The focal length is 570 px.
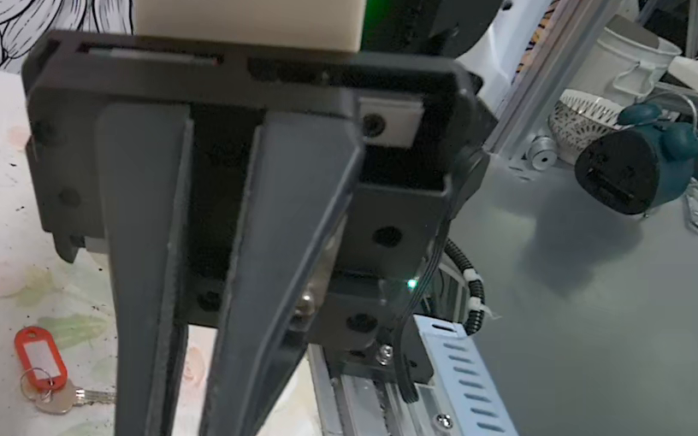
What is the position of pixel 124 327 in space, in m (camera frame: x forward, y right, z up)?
(0.092, -0.038, -0.017)

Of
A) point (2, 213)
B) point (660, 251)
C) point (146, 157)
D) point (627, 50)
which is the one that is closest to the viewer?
point (146, 157)

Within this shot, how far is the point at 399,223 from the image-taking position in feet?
0.489

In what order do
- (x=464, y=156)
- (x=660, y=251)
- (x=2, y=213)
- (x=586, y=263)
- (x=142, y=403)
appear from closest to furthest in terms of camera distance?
(x=142, y=403), (x=464, y=156), (x=2, y=213), (x=586, y=263), (x=660, y=251)

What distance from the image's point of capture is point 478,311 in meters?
0.491

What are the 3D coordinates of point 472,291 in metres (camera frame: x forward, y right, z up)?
(0.504, 0.088, -0.056)

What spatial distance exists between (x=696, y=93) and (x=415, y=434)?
1.039 metres

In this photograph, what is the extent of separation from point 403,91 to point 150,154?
5.8cm

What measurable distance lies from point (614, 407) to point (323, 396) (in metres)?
0.216

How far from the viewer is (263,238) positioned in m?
0.105

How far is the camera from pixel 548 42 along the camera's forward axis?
0.750 metres

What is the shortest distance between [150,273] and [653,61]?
89.9cm

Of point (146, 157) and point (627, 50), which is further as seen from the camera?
point (627, 50)

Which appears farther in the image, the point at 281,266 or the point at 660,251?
the point at 660,251

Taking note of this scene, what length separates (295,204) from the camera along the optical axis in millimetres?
110

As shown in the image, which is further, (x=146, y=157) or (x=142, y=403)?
(x=146, y=157)

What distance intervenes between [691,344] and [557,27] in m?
0.333

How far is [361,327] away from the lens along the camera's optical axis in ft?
0.520

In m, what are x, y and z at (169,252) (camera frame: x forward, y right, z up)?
(0.101, -0.032, -0.005)

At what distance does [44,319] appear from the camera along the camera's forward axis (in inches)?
12.28

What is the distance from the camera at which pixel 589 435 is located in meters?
0.431

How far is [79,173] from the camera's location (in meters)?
0.126

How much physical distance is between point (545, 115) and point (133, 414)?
747mm
